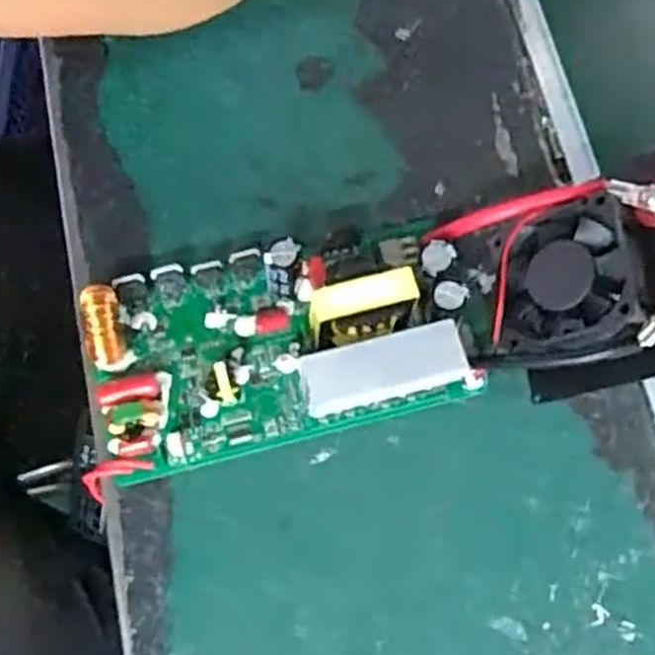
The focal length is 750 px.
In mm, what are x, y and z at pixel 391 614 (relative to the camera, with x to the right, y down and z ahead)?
(29, 132, 347)

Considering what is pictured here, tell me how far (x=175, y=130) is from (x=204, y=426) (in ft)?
0.556

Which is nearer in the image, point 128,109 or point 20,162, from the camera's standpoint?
point 128,109

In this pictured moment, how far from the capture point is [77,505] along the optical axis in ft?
1.824

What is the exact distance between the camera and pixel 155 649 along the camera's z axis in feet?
1.112

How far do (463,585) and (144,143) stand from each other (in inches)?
11.18

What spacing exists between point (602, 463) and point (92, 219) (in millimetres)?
289

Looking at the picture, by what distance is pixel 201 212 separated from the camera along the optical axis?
0.408m

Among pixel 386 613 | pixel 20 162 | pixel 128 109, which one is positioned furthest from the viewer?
pixel 20 162

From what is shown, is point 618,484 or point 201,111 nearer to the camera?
point 618,484

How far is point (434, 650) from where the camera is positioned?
0.344 meters

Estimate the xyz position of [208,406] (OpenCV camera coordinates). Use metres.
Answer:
(-0.059, 0.039, 0.366)

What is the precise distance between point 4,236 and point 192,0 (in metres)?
0.426

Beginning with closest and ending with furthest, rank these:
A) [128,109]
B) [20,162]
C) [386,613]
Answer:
[386,613], [128,109], [20,162]

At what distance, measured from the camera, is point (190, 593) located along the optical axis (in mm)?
347

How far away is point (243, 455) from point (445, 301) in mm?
122

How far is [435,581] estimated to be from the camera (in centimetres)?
35.3

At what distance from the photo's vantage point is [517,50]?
17.49 inches

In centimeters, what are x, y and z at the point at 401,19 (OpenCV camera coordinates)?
(4.3, -18.0, 45.1)

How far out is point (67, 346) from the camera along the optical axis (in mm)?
587

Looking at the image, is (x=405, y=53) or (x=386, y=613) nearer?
(x=386, y=613)

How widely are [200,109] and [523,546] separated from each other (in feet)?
0.939

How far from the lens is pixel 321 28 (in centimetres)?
44.5
